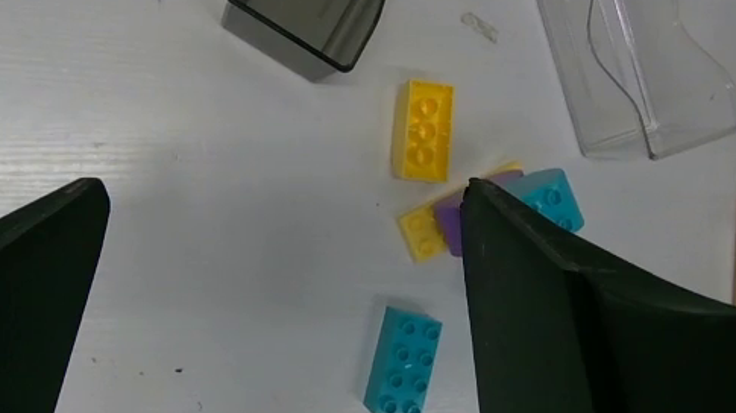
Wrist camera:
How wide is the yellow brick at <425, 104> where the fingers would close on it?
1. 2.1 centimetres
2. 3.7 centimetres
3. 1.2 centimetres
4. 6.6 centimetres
2
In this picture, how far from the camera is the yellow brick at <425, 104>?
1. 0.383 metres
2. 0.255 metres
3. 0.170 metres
1
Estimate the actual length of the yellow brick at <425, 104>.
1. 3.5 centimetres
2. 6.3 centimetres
2
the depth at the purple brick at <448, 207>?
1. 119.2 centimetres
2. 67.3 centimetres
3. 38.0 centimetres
3
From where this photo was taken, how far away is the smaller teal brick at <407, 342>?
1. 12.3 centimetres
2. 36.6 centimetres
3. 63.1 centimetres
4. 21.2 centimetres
2
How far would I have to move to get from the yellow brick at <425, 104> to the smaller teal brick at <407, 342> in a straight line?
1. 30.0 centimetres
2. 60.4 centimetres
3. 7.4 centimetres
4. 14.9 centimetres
4
